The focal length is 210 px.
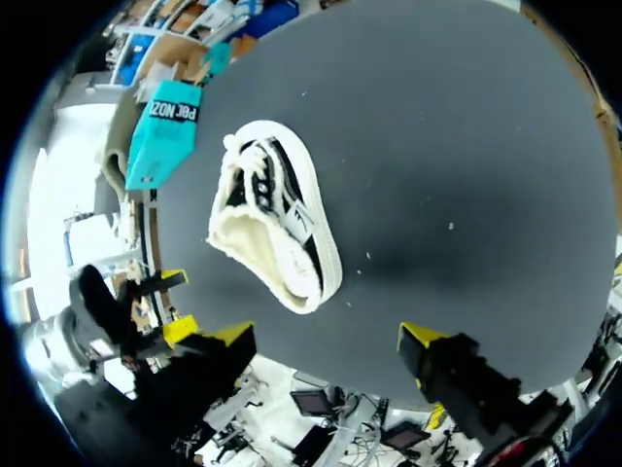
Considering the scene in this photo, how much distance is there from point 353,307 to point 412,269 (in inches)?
3.46

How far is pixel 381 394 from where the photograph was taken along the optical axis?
0.24 metres

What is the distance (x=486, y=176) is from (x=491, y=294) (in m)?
0.12

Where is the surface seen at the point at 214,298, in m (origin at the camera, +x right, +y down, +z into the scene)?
(-0.249, 0.113, 0.406)

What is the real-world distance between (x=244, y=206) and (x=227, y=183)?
0.07m

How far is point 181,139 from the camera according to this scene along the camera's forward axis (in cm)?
35.3

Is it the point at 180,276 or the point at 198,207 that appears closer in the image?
the point at 180,276

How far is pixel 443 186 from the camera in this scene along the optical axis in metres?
0.18

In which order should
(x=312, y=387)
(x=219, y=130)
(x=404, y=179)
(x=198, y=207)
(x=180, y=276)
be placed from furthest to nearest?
1. (x=312, y=387)
2. (x=198, y=207)
3. (x=219, y=130)
4. (x=180, y=276)
5. (x=404, y=179)

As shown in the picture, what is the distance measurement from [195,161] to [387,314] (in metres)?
0.51

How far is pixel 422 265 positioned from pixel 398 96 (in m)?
0.20

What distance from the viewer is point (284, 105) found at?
25.2 centimetres

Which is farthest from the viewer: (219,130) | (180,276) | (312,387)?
(312,387)

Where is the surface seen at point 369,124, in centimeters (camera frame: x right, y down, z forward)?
(5.3, -14.4, 20.1)

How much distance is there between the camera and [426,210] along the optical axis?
0.621 ft

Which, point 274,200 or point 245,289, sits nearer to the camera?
point 274,200

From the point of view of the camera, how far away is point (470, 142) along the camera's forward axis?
0.15 meters

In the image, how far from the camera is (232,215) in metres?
0.17

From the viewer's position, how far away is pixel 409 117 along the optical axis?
0.584 ft

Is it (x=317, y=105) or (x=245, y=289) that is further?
(x=245, y=289)

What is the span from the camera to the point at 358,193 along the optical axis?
0.22 m

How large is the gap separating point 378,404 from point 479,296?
112.4 cm

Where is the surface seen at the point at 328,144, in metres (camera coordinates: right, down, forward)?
(0.005, -0.129, 0.230)
